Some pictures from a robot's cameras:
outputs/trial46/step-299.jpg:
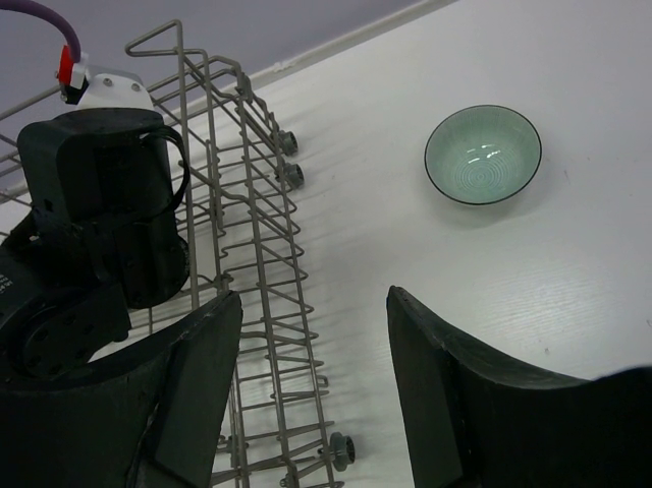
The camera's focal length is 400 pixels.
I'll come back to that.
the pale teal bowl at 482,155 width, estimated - 111 mm
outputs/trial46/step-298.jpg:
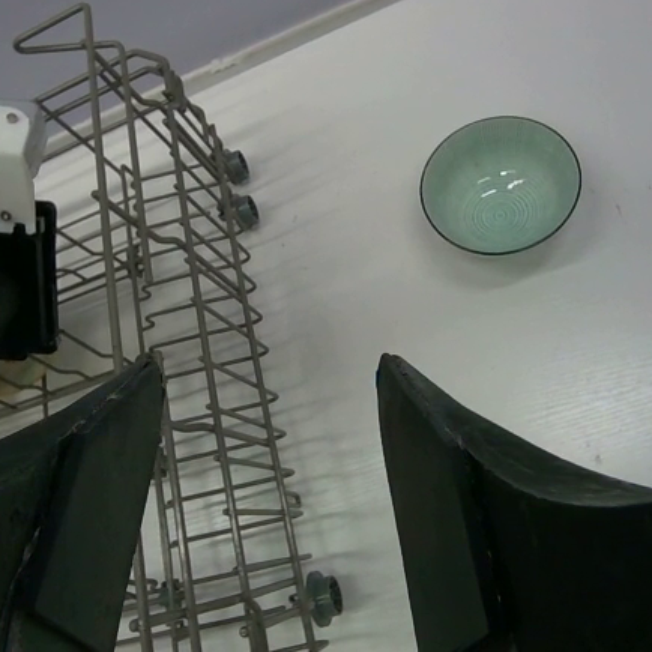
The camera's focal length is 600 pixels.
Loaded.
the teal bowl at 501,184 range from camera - 475 mm
